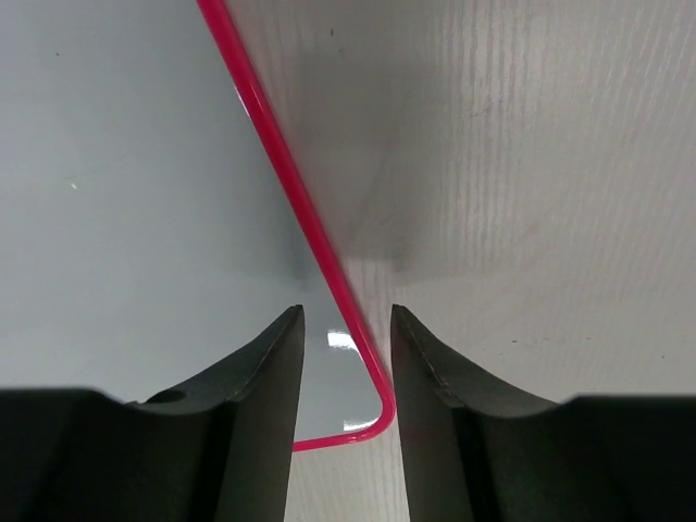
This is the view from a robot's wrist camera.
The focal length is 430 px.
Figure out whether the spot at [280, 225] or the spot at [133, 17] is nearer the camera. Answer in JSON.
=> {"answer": "spot at [133, 17]"}
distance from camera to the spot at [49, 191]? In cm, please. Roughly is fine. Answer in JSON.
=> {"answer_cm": 15}
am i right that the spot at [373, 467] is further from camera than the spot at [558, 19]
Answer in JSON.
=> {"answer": true}
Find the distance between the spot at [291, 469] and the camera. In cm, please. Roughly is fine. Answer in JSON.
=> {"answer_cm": 23}
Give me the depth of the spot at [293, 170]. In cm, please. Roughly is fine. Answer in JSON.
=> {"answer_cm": 14}
